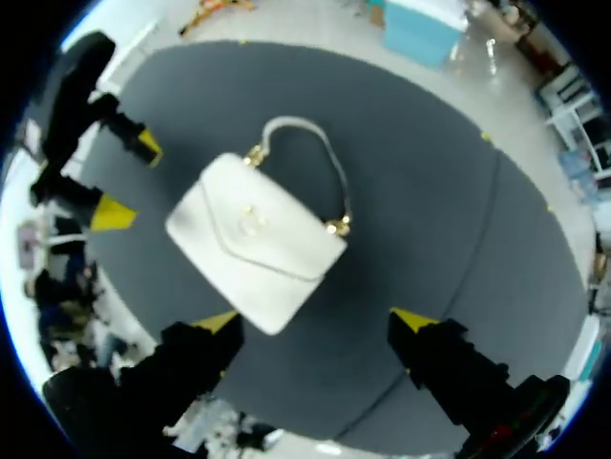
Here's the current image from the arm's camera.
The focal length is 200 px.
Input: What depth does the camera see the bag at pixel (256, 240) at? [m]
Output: Approximately 0.208 m.
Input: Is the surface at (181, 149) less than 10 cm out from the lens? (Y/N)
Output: N
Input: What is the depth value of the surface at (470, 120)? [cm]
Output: I'd say 24.7 cm.
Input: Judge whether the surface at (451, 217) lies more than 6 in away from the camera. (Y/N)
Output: Y
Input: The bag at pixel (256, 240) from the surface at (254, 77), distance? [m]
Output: Looks like 0.315 m.
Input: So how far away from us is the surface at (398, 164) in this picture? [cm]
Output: Its depth is about 25.7 cm.
